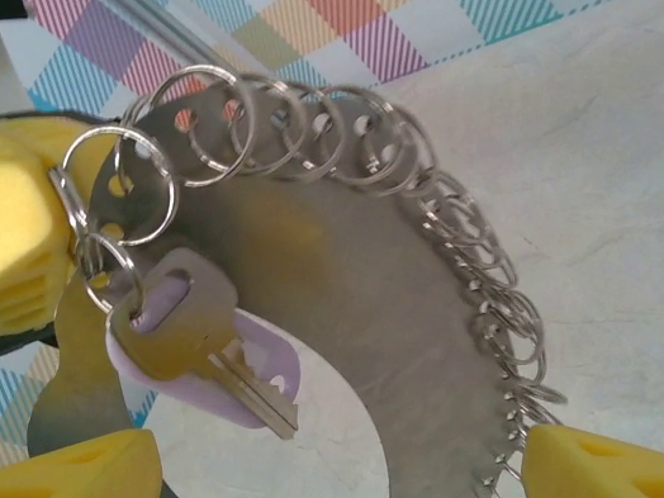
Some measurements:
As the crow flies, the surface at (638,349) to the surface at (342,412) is 9.6 inches.
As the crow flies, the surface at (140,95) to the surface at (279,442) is 22.6 inches.
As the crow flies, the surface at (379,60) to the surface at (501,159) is 11.7 inches.
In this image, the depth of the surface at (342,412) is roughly 17.5 inches.
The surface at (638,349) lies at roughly 11.8 inches from the camera.
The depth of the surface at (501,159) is 18.2 inches.
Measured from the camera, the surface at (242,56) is 31.6 inches away.
